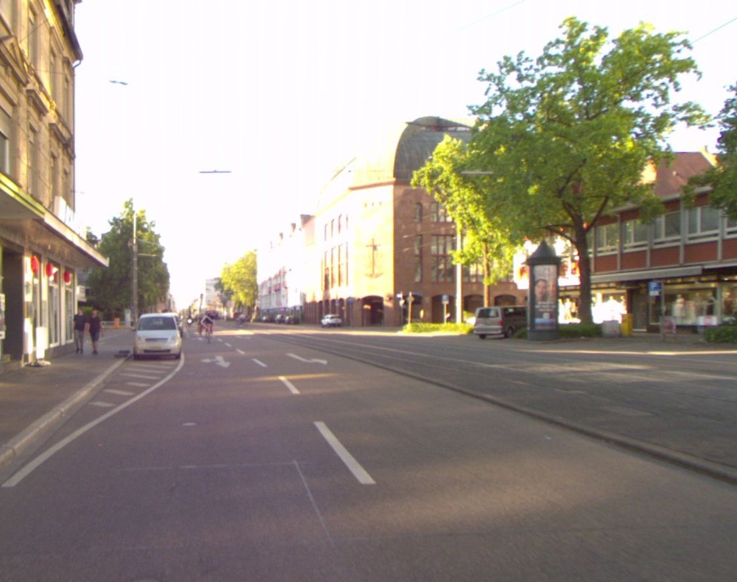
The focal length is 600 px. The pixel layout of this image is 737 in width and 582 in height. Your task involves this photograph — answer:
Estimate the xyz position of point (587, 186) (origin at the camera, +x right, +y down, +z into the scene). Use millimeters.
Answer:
(11076, -5541, 37424)

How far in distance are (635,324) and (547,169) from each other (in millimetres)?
15932

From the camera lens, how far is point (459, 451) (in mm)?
7130

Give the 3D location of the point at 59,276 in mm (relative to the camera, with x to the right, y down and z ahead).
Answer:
(-11127, -585, 19580)

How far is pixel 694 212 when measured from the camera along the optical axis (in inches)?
1556

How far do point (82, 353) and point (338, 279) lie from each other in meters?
58.0

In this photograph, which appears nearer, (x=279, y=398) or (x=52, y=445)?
(x=52, y=445)

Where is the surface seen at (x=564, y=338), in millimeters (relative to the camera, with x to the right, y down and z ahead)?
(9528, 2569, 35074)

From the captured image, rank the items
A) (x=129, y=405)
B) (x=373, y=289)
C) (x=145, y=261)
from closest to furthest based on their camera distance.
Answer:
1. (x=129, y=405)
2. (x=145, y=261)
3. (x=373, y=289)

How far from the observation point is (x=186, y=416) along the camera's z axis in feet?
29.8

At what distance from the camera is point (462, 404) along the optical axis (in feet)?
34.8

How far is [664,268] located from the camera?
4129 centimetres

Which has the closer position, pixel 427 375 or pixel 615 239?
pixel 427 375

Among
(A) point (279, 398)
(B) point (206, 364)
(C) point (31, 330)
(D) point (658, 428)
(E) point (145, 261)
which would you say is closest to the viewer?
(D) point (658, 428)

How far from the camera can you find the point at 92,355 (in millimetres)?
20660

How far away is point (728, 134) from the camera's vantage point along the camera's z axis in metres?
30.7

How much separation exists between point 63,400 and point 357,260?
6167cm

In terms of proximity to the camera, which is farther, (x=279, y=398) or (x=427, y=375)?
(x=427, y=375)

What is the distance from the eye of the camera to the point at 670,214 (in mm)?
40963

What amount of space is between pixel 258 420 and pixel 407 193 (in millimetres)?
63310

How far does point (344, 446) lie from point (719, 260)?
117 ft

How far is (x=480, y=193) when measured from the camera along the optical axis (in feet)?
153

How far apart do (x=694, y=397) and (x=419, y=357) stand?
8.90 meters
